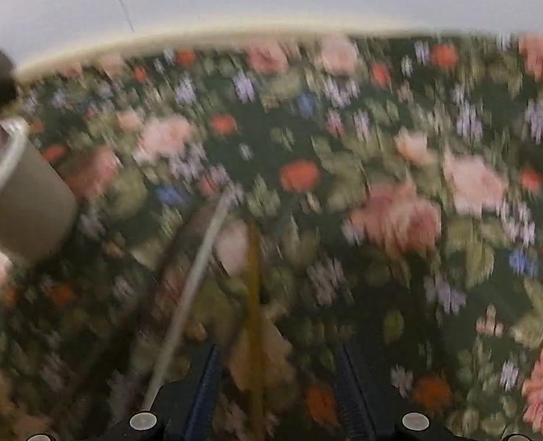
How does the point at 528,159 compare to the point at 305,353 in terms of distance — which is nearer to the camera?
the point at 305,353

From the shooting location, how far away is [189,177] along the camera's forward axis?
27.7cm

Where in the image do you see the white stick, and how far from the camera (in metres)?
(193,289), 0.227 metres

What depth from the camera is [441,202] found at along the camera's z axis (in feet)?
0.778

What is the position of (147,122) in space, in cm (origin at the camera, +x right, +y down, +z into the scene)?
(-11.8, -9.7, 32.4)

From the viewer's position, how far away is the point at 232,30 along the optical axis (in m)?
0.330

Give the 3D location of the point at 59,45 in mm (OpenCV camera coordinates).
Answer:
(-281, -246, 378)

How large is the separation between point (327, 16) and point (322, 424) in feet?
1.108

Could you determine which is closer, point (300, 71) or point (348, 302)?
point (348, 302)

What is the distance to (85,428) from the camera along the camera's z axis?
0.183 m

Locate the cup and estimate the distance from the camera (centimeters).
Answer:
(7,196), 20.0 centimeters

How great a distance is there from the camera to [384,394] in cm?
8.0

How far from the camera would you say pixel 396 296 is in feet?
0.655

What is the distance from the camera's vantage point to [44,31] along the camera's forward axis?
35.6cm

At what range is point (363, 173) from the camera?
0.845ft

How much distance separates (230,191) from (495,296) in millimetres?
199

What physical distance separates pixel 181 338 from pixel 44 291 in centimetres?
13.1

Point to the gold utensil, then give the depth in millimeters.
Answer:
[256,289], 218 millimeters

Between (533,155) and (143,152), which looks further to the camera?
(143,152)

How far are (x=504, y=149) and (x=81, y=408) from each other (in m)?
0.371
